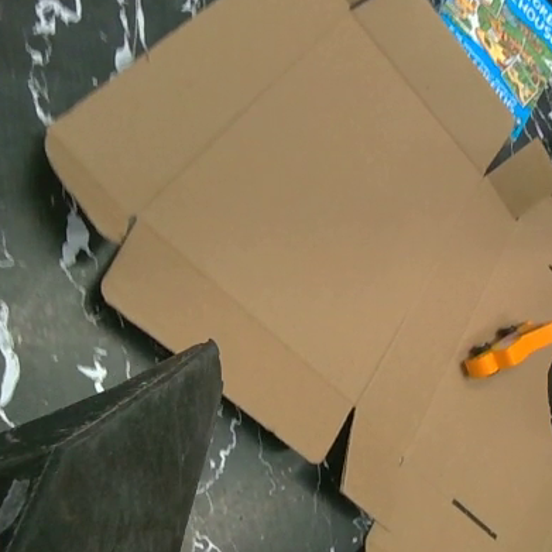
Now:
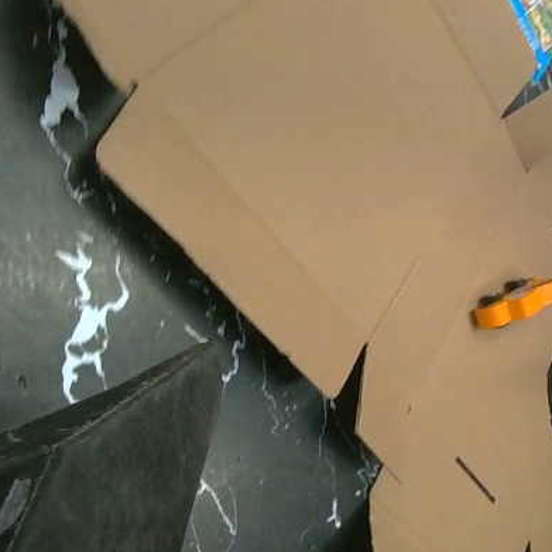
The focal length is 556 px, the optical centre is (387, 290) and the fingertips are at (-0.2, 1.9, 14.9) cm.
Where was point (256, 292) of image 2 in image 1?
[245, 378]
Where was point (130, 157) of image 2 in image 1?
[129, 286]
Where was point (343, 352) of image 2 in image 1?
[330, 418]
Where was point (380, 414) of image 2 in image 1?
[369, 470]
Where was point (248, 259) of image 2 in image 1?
[236, 351]
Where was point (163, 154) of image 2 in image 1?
[158, 275]
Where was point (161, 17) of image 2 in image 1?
[153, 158]
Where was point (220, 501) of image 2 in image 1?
out of view
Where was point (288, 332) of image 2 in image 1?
[276, 408]
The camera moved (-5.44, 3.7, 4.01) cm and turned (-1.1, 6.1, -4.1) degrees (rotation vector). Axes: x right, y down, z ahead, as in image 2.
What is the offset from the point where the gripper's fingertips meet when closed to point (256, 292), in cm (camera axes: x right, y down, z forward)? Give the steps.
Match in image 1: (245, 378)
Lens distortion: small
Without the rotation = (245, 378) rotated by (1.1, -6.1, 4.1) degrees = (175, 357)
Shift in x = 175 - 256 = -81 px
Pixels from centre = 175 - 387 = -212 px
Depth = (focal length * move right - pixels from centre * move ahead) / shift = (556 * (-5.44) - (-212) * 4.01) / (-81) = (-3024.64 - (-850.12)) / (-81) = -2174.52 / (-81) = 26.8 cm
Right of the camera = (x - centre x) * depth / focal length = (256 - 387) * 26.8 / 556 = -6.3 cm
Down from the camera = (y - centre y) * depth / focal length = (292 - 290) * 26.8 / 556 = 0.1 cm
Offset = (right, down, depth) - fingertips = (-6.3, 0.1, 26.8) - (-0.2, 1.9, 14.9) = (-6.1, -1.8, 11.9) cm
Between the fingers? no
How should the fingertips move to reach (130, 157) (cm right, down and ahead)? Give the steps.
Match in image 1: (129, 286)
Lens distortion: small
Without the rotation = (129, 286) rotated by (1.1, -6.1, 4.1) degrees = (54, 253)
Shift in y = 253 - 157 = 96 px
Pixels from centre = 253 - 290 = -37 px
Depth = (focal length * move down - pixels from centre * move ahead) / shift = (556 * 3.7 - (-37) * 4.01) / 96 = (2057.2 - (-148.37)) / 96 = 2205.57 / 96 = 23.0 cm
Right of the camera ~ -10.8 cm
Down from the camera ~ -5.6 cm
Offset = (right, down, depth) - fingertips = (-10.8, -5.6, 23.0) - (-0.2, 1.9, 14.9) = (-10.6, -7.5, 8.1) cm
Between the fingers? no
